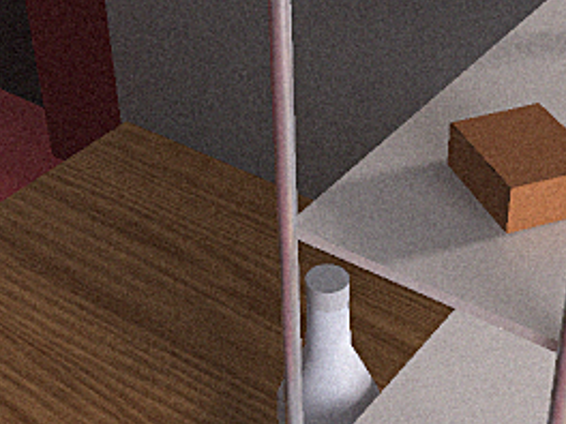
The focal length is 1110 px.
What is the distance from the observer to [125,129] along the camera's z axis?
147.1 centimetres

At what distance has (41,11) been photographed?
2591mm

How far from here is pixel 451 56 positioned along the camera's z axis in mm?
1097

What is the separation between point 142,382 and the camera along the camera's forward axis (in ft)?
3.624
